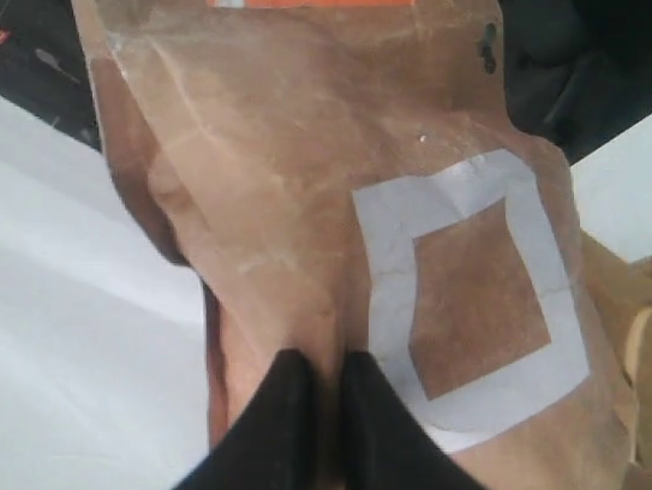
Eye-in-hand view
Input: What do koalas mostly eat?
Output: Koalas mostly eat eucalyptus leaves.
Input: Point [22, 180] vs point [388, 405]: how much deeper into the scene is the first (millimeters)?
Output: 586
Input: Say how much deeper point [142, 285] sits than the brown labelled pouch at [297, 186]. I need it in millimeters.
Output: 610
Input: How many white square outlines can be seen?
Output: There is one white square outline.
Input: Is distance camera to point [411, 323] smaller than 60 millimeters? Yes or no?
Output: No.
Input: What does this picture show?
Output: A crinkled brown paper-like package with white and orange markings is seen close up, with dark gripper fingers in front of it and white and black areas behind.
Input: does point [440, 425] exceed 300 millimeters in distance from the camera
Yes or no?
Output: No.
